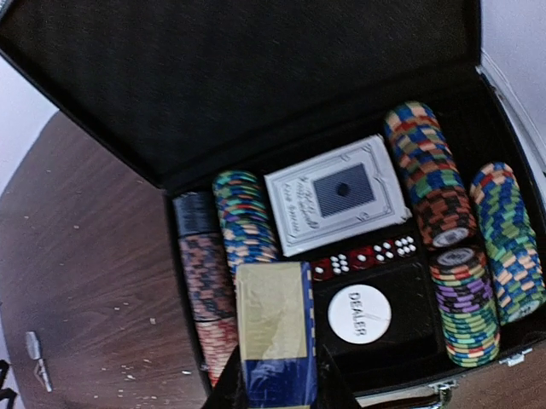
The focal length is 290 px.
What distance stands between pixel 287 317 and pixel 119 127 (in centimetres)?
20.3

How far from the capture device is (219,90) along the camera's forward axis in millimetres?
192

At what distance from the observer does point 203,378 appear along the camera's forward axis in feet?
0.70

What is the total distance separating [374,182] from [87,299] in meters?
0.40

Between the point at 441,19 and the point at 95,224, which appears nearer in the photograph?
the point at 441,19

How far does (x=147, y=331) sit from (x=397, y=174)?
301mm

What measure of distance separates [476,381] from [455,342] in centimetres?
7.0

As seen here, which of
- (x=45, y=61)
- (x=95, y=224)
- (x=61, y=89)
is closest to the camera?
(x=45, y=61)

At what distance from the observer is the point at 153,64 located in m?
0.17

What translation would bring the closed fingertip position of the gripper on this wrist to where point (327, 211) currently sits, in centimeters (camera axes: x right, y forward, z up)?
(3.3, 10.9, 4.8)

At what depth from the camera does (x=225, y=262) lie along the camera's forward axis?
8.89 inches

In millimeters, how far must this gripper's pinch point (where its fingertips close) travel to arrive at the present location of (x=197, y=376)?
220

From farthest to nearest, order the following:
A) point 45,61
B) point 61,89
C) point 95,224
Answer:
1. point 95,224
2. point 61,89
3. point 45,61

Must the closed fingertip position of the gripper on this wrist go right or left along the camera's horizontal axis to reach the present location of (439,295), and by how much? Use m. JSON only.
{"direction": "right", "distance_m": 0.104}

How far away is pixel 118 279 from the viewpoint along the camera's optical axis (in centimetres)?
31.2

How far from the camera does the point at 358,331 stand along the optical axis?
0.20 meters

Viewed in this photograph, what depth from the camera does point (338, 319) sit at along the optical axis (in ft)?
0.67

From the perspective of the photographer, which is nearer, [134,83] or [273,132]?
[134,83]

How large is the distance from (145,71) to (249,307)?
0.17m

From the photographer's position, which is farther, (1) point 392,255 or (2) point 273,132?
(2) point 273,132

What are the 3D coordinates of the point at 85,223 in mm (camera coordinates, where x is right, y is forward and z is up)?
(-276, 354, -30)

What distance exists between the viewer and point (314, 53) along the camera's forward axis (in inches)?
6.87

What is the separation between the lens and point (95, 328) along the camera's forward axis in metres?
0.32

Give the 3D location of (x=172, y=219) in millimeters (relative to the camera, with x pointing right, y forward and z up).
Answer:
(-92, 243, -15)

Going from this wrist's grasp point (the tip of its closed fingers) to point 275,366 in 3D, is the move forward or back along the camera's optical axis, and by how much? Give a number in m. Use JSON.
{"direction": "back", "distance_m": 0.020}

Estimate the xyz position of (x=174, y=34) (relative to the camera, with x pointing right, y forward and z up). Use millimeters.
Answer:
(-64, 151, 105)

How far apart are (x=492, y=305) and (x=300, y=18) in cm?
21.9
